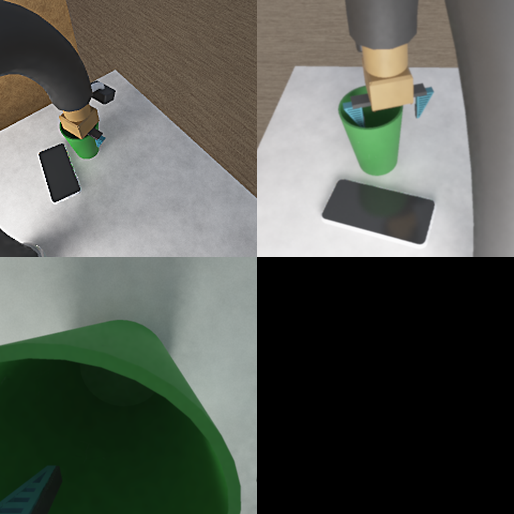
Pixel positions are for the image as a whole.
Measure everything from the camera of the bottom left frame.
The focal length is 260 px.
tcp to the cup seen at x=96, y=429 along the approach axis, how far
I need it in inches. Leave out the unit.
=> 2.2
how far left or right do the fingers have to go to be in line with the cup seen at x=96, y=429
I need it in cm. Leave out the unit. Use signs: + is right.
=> -3.5
